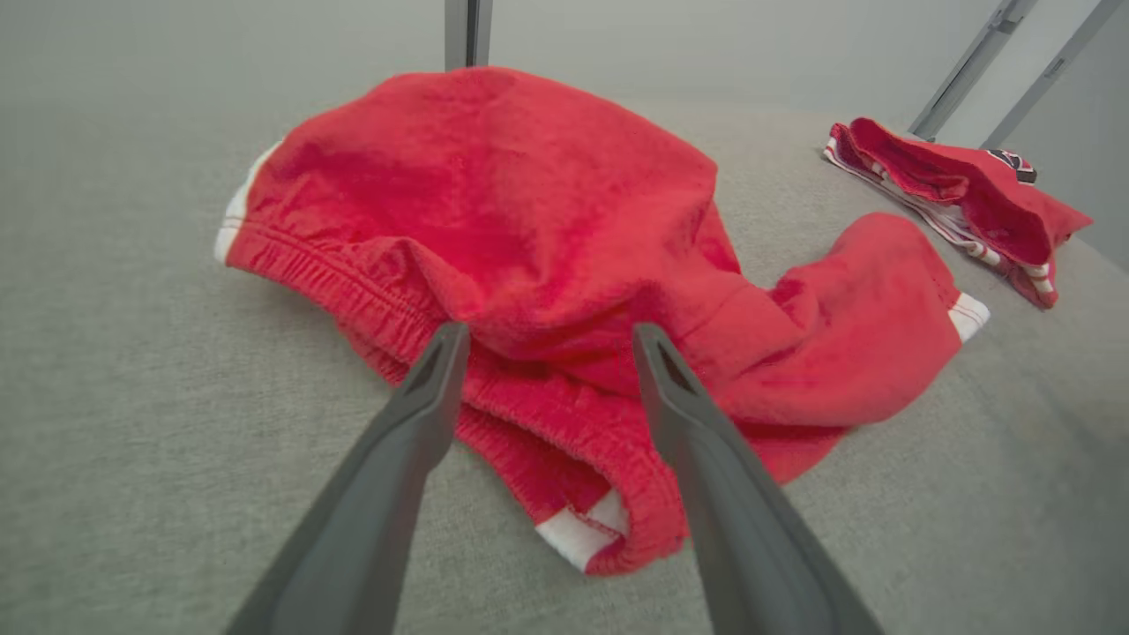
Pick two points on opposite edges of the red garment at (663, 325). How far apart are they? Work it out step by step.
Real size ≈ 22.4 cm
Opposite edges: (383, 84), (819, 459)
Apparent size = sqrt((819 - 383)^2 + (459 - 84)^2) = 575 px
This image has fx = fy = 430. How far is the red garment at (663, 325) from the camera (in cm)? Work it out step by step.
Depth = focal length * real size / apparent size = 430 * 22.4 / 575 = 16.8 cm
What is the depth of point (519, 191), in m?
0.14
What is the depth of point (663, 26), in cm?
67.1
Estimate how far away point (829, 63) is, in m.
0.81
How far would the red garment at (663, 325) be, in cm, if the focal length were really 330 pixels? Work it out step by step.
Depth = focal length * real size / apparent size = 330 * 22.4 / 575 = 12.9 cm
